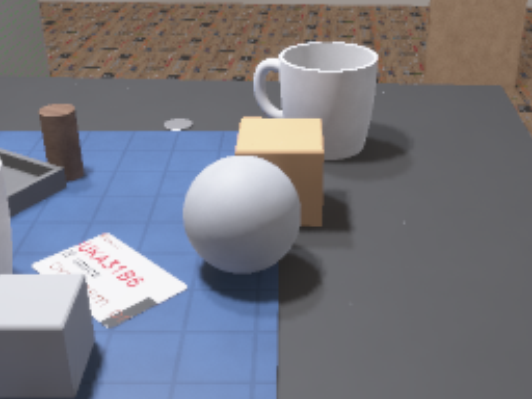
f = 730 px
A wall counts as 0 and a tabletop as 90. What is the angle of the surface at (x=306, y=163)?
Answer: about 1°
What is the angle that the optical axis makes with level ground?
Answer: about 28°
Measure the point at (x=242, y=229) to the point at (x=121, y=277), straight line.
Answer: about 0.09 meters
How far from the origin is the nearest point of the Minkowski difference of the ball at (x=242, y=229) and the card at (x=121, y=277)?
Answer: about 0.02 meters
